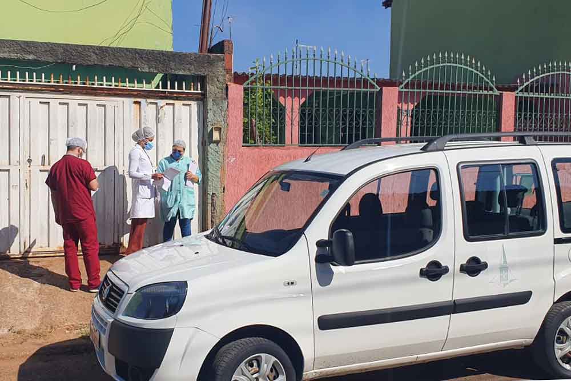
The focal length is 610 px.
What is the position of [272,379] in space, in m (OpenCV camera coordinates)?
(-0.09, 1.22, 3.91)

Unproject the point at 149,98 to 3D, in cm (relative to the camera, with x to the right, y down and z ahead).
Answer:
(-182, -124, 813)

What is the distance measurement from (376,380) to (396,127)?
17.7 ft

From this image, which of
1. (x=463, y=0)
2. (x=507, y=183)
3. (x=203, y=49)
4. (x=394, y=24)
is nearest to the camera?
(x=507, y=183)

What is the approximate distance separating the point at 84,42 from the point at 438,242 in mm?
7987

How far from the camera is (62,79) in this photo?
25.3ft

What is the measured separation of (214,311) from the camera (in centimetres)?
373

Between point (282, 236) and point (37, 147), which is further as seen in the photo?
point (37, 147)

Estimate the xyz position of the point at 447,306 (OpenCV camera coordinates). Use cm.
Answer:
(114, 81, 425)

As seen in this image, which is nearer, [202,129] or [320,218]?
[320,218]

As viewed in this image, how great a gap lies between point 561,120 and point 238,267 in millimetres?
9146

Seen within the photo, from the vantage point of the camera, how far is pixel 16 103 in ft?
24.7

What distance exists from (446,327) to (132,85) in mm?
5516

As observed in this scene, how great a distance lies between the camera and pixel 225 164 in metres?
8.52

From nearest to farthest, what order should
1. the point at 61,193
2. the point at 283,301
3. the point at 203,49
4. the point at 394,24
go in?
the point at 283,301 → the point at 61,193 → the point at 203,49 → the point at 394,24

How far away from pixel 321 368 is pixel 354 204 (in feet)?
3.76

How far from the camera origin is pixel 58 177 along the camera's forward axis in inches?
263

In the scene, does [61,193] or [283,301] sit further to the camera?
[61,193]

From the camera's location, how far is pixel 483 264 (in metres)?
4.35

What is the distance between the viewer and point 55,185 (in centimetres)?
671

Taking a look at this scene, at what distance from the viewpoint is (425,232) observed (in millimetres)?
4328

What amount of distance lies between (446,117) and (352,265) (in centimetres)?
639

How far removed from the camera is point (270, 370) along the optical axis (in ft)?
12.7
